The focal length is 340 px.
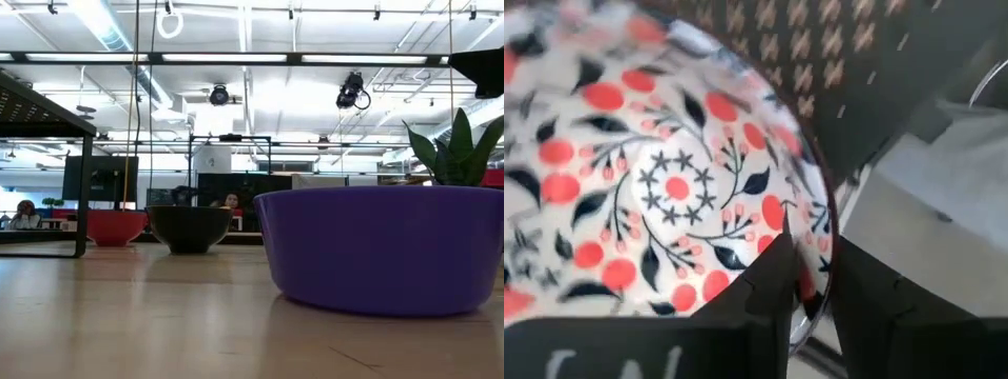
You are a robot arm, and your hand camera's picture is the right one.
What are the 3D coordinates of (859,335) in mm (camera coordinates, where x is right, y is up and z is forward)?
(23, -32, 73)

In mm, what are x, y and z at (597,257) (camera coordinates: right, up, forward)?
(-62, -27, 137)

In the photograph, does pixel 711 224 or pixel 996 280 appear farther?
pixel 996 280

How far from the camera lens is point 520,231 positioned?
13.1 centimetres

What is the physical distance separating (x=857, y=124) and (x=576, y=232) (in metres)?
0.117

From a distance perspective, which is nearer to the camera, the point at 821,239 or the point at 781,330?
the point at 781,330

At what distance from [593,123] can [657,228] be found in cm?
4.5

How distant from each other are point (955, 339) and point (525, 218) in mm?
143

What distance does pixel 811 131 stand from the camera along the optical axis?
0.135 metres

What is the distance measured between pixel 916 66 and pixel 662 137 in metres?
0.097

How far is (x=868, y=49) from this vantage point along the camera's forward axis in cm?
12.1

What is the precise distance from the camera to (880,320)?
0.061 meters

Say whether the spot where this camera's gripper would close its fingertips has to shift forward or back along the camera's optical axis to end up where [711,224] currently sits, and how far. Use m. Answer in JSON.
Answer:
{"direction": "forward", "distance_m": 0.026}

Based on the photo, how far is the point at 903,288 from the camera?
66 mm

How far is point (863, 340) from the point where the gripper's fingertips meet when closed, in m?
0.040

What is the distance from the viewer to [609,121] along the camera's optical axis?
0.418 feet

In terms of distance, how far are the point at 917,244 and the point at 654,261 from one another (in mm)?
1004

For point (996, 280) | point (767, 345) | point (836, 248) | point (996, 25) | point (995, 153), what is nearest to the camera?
point (767, 345)

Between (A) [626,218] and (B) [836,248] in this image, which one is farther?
(A) [626,218]

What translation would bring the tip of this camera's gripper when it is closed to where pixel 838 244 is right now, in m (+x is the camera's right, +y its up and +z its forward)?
(0.004, 0.006, -0.020)

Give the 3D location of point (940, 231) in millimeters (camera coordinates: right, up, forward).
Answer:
(543, -122, 960)

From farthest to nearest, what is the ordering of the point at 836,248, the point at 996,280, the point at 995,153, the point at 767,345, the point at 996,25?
the point at 996,280
the point at 995,153
the point at 996,25
the point at 836,248
the point at 767,345

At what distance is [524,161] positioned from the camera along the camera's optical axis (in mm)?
128

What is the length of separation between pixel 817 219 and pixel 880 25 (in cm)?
7.7

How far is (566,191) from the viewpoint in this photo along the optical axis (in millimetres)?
134

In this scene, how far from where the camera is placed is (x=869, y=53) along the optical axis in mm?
122

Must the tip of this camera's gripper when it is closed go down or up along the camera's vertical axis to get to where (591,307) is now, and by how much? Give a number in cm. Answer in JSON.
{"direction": "down", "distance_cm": 2.5}
